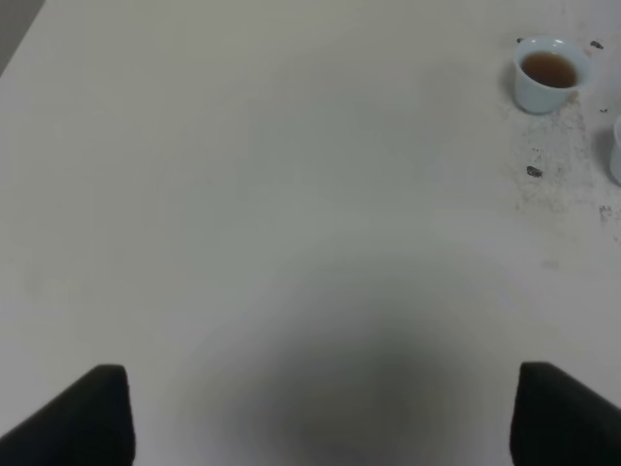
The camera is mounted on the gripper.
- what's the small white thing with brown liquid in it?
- a small cup
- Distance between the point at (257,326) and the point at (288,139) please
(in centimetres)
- Just about 15.4 cm.
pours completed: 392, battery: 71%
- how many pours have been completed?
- 392 pours have been completed.
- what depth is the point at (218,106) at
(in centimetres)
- Maybe 46.1 cm.
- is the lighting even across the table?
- no, there's a darker shadowy patch toward the bottom middle.
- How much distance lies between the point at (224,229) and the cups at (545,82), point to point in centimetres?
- Estimated: 26.8 cm.
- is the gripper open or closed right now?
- it's open, with the two black fingers spread wide apart.
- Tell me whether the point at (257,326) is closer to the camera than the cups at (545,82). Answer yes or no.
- Yes.
